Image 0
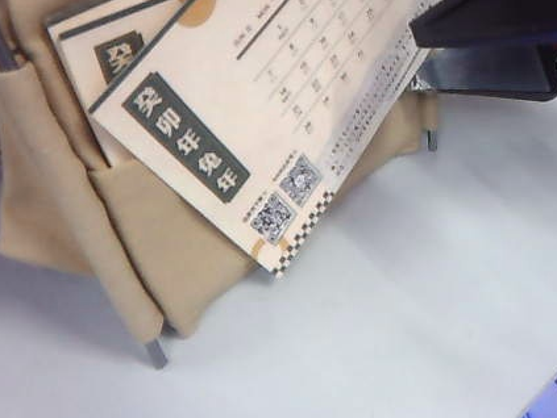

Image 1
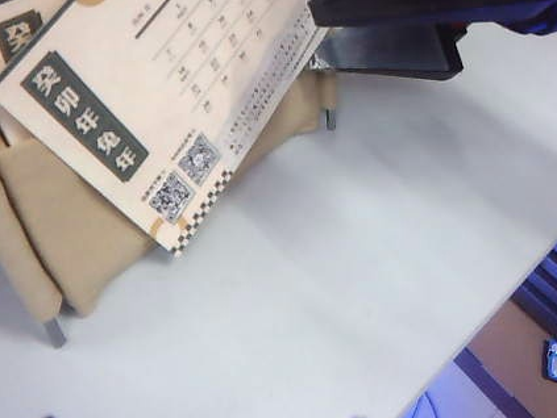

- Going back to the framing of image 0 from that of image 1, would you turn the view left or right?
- left
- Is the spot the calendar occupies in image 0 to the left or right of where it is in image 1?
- right
